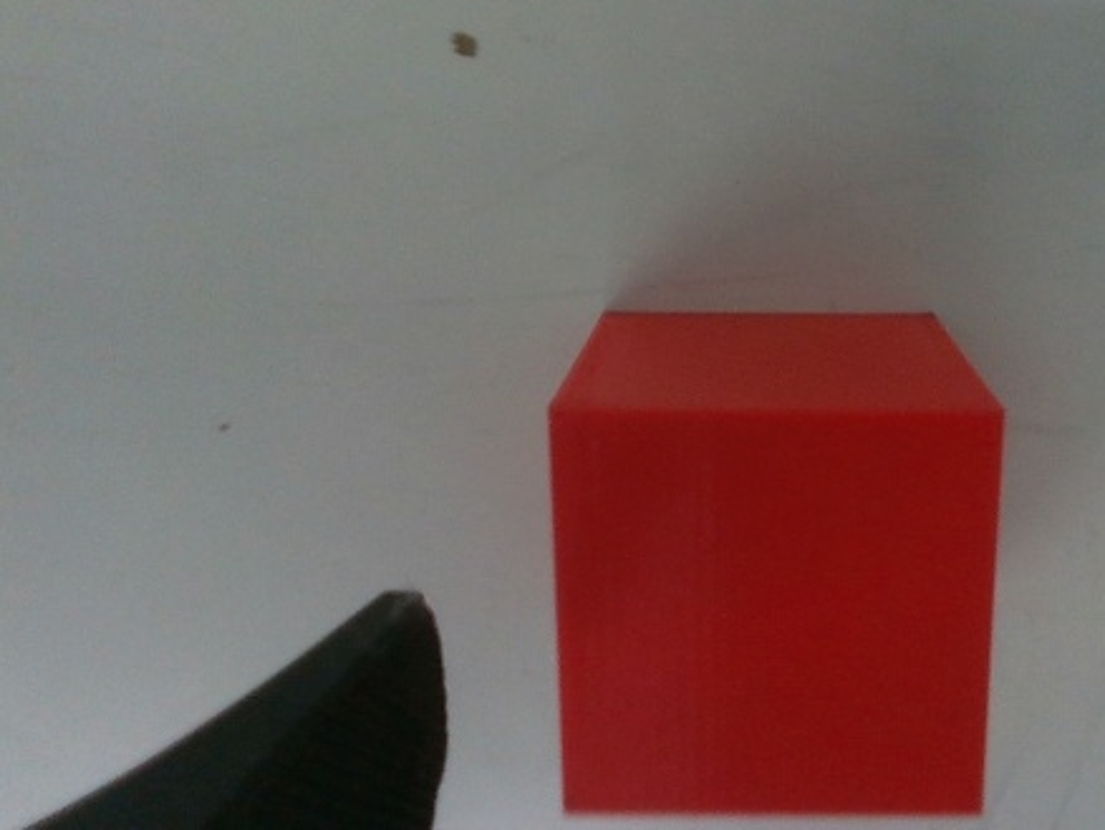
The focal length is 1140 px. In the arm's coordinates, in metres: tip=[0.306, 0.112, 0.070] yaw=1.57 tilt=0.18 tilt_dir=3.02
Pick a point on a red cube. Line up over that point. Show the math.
Red cube: pixel (780, 440)
Going straight down, the gripper lands at: (776, 659)
Error right in the picture ≈ 0.000 m
Error up in the picture ≈ 0.025 m
Picture right, in the arm's axes = (cos(yaw), sin(yaw)) = (cos(1.57), sin(1.57)) = (0.001, 1.000)
Picture up, in the arm's axes = (-sin(yaw), cos(yaw)) = (-1.000, 0.001)
Move = error right * picture right + error up * picture up = 0.000 * (0.001, 1.000) + 0.025 * (-1.000, 0.001) = (-0.025, 0.000) m
Target = tip + move = (0.306, 0.112) + (-0.025, 0.000) = (0.281, 0.112) m
Distance to move = sqrt((-0.025)^2 + 0.000^2) = 0.025 m
Lined up before the move (within 0.02 m)? 0.025 >= 0.02, so no
